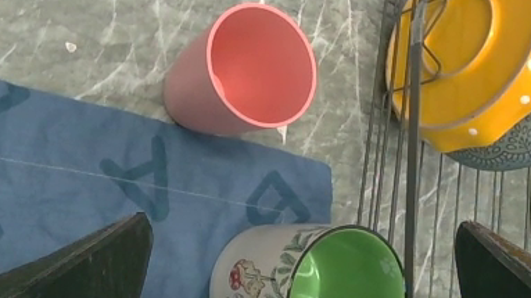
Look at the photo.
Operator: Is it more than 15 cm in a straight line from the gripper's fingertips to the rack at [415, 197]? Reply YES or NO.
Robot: YES
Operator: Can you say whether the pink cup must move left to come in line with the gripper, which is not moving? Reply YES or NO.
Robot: NO
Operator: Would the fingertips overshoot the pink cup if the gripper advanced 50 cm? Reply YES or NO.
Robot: YES
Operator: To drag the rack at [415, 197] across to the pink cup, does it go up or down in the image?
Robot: up
